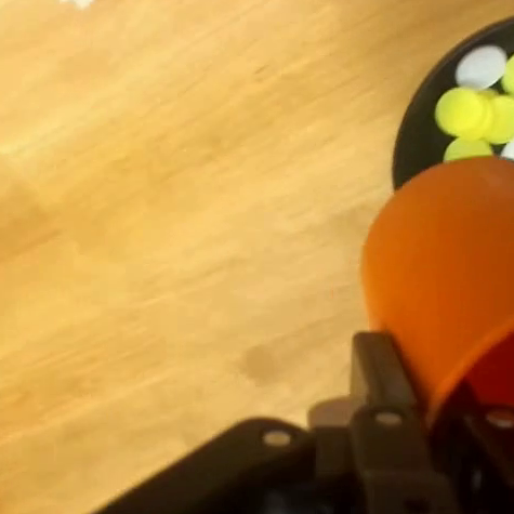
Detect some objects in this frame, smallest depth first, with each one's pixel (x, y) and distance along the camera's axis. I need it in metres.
white round chip: [484, 66]; 0.488 m
yellow round chip: [460, 111]; 0.503 m
yellow round chip: [460, 147]; 0.517 m

